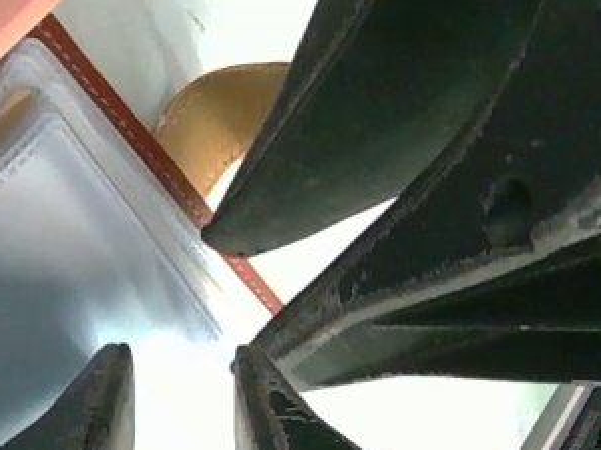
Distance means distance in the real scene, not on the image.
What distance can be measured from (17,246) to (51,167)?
14 mm

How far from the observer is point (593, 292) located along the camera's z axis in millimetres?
129

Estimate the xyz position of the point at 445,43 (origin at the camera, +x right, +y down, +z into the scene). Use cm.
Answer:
(2.2, -2.8, 13.8)

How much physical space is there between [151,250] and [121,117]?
2.9cm

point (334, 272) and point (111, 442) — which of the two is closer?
point (111, 442)

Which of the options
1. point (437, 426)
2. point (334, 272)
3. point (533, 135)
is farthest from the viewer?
point (437, 426)

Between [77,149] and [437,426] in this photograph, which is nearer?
[77,149]

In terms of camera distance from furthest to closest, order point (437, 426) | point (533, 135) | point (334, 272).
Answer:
1. point (437, 426)
2. point (334, 272)
3. point (533, 135)

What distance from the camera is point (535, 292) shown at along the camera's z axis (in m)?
0.132

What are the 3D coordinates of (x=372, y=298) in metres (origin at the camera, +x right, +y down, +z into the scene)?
(0.010, 0.010, 0.124)

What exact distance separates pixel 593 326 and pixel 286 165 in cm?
5.8

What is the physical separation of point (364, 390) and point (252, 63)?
10.4 cm

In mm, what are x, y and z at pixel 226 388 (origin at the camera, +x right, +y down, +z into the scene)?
(-16, 34, 180)

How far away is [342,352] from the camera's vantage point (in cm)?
14.4

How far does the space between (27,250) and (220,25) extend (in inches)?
3.23

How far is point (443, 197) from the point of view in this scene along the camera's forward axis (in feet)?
0.364

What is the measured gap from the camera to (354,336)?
5.49 inches

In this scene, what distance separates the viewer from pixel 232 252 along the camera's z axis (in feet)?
0.584

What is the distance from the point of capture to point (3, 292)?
132 millimetres

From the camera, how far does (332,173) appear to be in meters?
0.162

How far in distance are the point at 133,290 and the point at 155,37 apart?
5.8 cm

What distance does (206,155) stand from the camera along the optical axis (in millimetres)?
187
